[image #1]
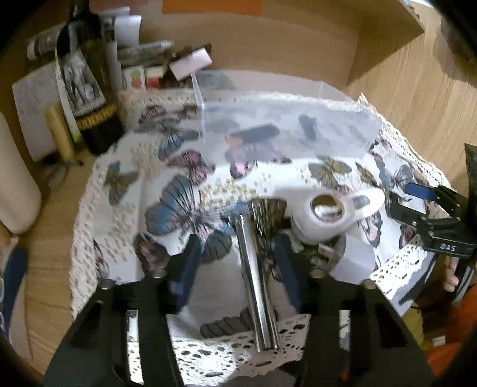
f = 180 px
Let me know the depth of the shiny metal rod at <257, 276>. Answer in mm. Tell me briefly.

Depth: 113 mm.

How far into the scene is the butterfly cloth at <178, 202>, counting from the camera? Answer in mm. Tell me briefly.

161 mm from the camera.

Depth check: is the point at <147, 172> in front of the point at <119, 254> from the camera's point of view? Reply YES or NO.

NO

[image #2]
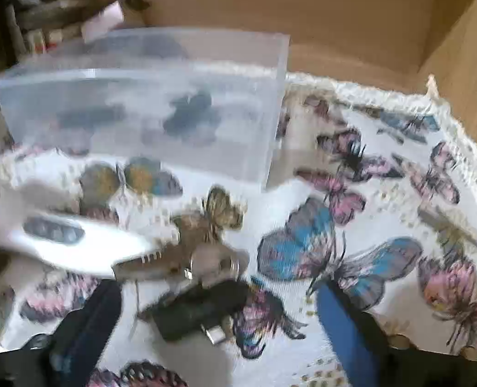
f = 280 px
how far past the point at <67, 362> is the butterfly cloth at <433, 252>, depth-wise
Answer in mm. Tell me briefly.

Something like 83 mm.

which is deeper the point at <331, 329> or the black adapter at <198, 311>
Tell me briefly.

Farther: the black adapter at <198, 311>

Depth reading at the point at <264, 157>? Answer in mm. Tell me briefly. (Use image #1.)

I'd estimate 207 mm.

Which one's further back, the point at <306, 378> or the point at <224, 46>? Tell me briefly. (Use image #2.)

The farther one is the point at <224, 46>.

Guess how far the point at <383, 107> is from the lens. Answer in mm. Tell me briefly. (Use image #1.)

It's 331 mm away.

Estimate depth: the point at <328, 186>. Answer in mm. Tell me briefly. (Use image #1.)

Depth: 197 mm.

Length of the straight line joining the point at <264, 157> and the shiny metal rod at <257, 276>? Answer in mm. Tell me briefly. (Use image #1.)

Estimated: 137 mm.

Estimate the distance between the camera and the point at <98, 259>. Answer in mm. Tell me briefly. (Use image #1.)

Roughly 111 mm.

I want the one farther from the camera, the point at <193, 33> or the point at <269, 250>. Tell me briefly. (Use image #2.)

The point at <193, 33>.

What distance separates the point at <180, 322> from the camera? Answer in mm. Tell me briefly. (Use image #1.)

It's about 94 mm away.

